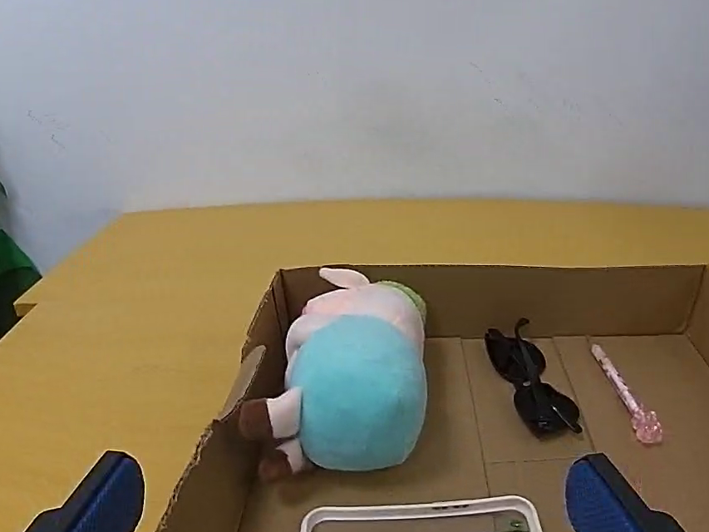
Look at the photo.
The real width of the teal plush is roughly 3.3 inches.
